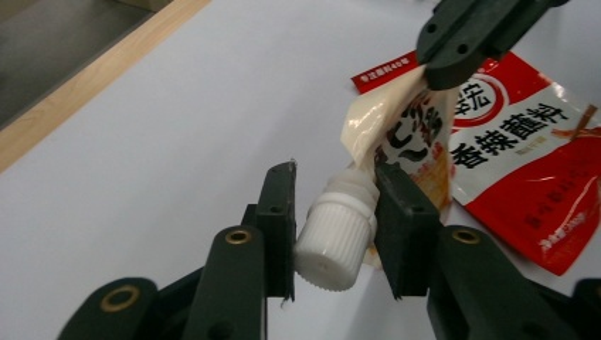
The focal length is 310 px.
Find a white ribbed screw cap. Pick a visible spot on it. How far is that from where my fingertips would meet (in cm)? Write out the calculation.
Where the fingertips would meet: pixel (327, 190), depth ≈ 11.4 cm
White ribbed screw cap: pixel (339, 230), depth ≈ 8.1 cm
Forward = object depth − fingertip depth = 8.1 − 11.4 = -3.3 cm
Right of the fingertips ≈ 0.1 cm
Down from the fingertips ≈ 0.8 cm
Straight-line distance = √(forward² + right² + down²) = √((-3.3)² + 0.1² + 0.8²) = 3.4 cm
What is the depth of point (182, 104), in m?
0.32
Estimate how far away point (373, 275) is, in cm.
21.0
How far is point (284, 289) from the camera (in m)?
0.08
